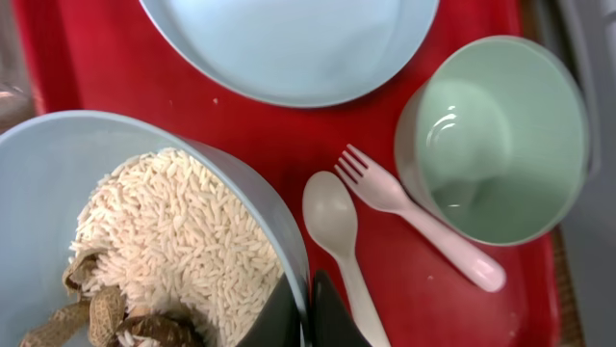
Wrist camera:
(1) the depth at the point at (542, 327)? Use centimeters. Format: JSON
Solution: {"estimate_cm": 23}
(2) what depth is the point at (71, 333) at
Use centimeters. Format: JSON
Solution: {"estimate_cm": 11}
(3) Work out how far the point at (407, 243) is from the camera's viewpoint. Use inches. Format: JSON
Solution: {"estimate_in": 8}
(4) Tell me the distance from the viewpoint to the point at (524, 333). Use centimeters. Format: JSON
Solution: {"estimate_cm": 24}
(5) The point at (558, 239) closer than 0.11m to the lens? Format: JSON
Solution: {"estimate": false}
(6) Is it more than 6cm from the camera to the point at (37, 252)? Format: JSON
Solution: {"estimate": true}
